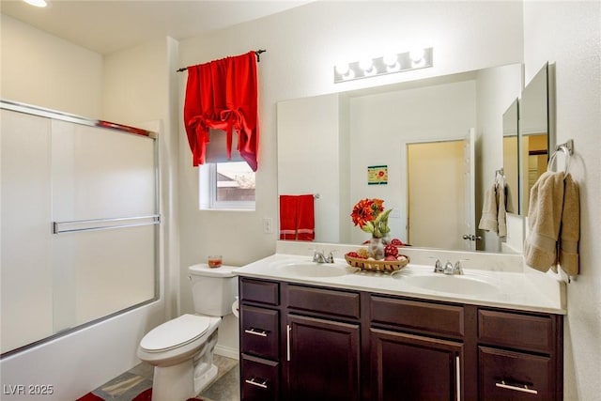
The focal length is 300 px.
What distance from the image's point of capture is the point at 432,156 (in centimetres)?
184

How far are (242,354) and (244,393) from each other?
0.73 feet

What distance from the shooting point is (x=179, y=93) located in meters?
2.66

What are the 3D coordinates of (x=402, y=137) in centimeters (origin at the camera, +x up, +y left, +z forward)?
(40, -65, 190)

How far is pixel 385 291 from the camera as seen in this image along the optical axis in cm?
141

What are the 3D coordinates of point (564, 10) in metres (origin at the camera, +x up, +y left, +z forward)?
(0.68, -0.95, 1.07)

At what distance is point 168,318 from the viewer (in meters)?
2.62

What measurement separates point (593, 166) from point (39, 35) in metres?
3.57

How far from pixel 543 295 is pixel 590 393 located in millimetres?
419

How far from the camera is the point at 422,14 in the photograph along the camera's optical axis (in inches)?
71.9

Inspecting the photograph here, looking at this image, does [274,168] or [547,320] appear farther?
[274,168]

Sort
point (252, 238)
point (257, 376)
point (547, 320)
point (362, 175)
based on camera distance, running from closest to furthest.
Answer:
point (547, 320)
point (257, 376)
point (362, 175)
point (252, 238)

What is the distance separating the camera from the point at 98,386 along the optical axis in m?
2.07

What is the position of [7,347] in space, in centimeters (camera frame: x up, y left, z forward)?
(-81, 161, 165)

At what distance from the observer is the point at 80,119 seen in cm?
203

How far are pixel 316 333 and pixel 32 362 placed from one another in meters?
1.67

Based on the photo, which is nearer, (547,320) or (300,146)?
(547,320)

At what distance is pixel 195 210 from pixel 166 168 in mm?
449

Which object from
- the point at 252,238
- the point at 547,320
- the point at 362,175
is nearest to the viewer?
the point at 547,320

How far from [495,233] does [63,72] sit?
11.6 feet

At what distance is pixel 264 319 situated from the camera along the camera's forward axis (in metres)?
1.70

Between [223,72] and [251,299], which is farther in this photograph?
[223,72]

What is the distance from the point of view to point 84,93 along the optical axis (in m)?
2.76
